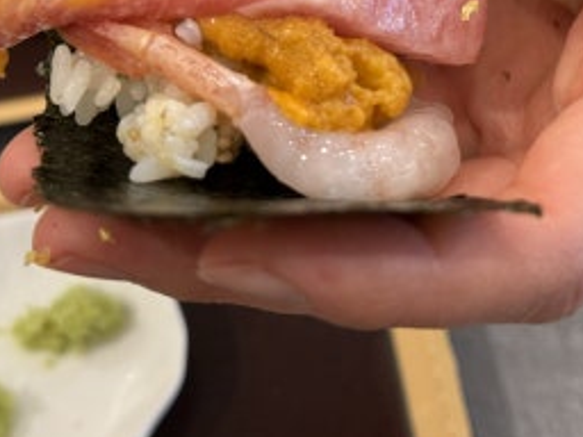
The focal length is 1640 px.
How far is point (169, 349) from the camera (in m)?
0.39
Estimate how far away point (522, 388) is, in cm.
40.3
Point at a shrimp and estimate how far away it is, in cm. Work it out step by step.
Location: (281, 137)
Endpoints: (62, 33), (445, 183)
Apparent span = sqrt((445 - 62)^2 + (183 - 33)^2) = 411 px
True span: about 6.9 cm
Distance = focal length * true span / apparent span = 1640 * 6.9 / 411 = 27.5 cm
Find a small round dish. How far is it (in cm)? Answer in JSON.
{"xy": [48, 390], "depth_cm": 38.9}
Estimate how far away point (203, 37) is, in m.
0.29
